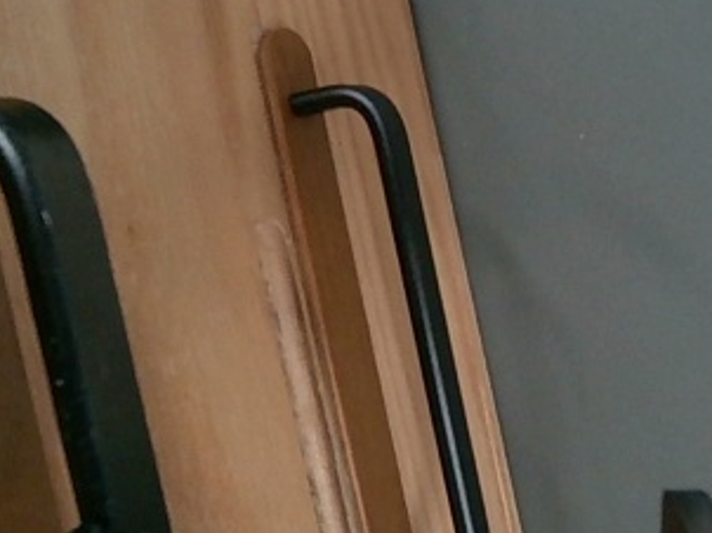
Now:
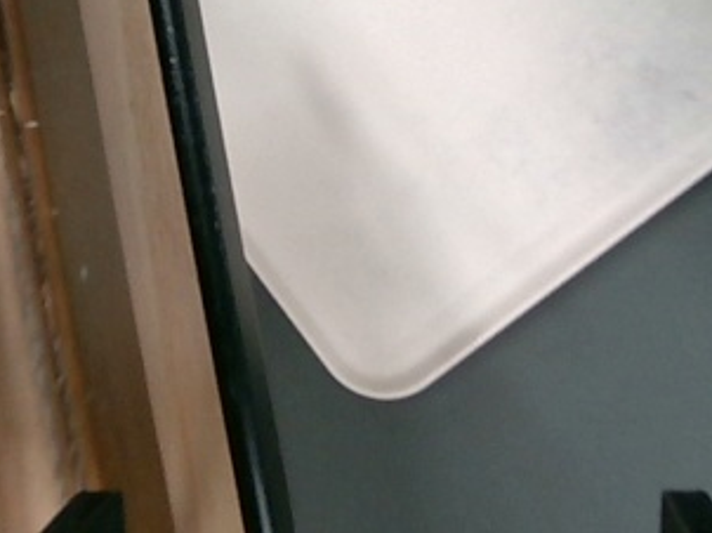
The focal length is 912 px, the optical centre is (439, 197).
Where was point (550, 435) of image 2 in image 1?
out of view
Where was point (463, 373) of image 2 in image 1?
out of view
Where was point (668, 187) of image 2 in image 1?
out of view
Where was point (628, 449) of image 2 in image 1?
out of view
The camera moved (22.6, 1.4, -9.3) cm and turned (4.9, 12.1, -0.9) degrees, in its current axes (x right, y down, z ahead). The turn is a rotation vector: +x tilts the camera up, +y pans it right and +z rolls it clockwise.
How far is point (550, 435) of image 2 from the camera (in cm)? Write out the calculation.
Match in image 1: out of view, so can't triangulate
Depth ≈ 45.1 cm
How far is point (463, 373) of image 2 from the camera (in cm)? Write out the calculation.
Match in image 1: out of view, so can't triangulate
Depth ≈ 45.6 cm
